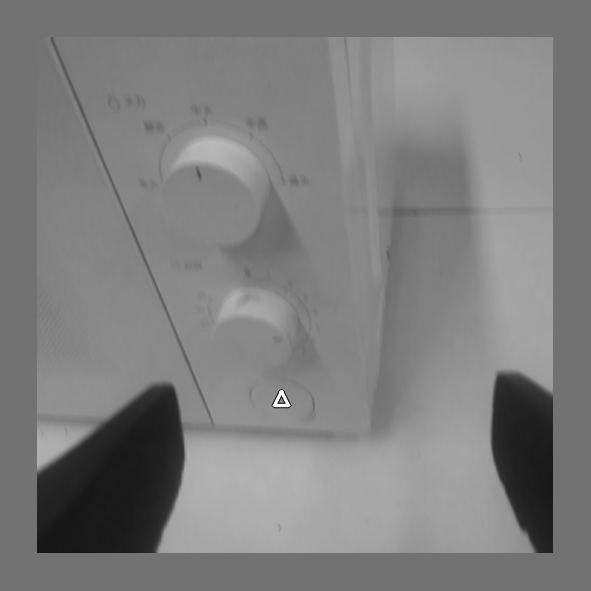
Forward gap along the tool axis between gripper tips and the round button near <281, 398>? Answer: 140 millimeters from the fingertips.
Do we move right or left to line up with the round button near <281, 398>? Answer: Looks like left.
